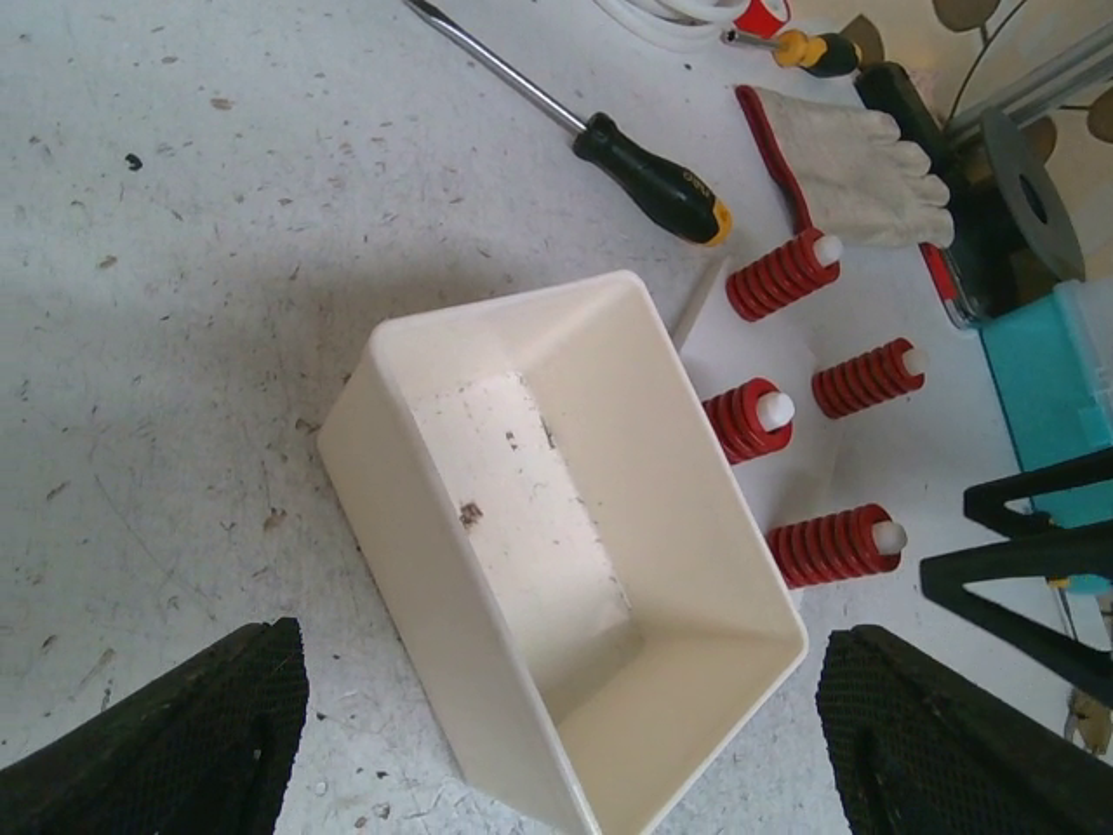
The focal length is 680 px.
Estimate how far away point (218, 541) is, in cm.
19.7
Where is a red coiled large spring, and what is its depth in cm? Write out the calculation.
Position in the image: (887, 373)
Edges: (816, 397), (924, 357)
Size in pixels = √((924 − 816)² + (397 − 357)²) = 115 px
Physical size ≈ 6.5 cm
Depth = focal length × physical size / size in pixels = 680 × 6.5 / 115 = 38.4 cm
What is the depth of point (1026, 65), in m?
0.720
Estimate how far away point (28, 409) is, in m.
0.180
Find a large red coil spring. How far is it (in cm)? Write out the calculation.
Position in the image: (783, 277)
Edges: (730, 302), (815, 258)
Size in pixels = √((815 − 730)² + (302 − 258)²) = 96 px
Physical size ≈ 5.3 cm
Depth = focal length × physical size / size in pixels = 680 × 5.3 / 96 = 37.5 cm
